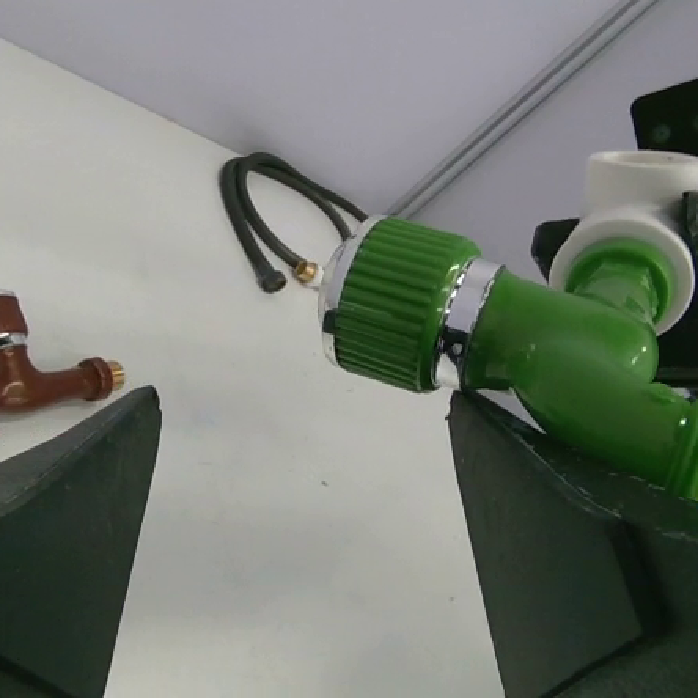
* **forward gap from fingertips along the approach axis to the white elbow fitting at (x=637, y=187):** 7 centimeters
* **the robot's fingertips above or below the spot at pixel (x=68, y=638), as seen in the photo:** above
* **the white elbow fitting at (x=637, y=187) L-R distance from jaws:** right by 10 centimeters
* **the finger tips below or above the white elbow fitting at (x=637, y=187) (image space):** below
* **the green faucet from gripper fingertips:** 4 centimeters
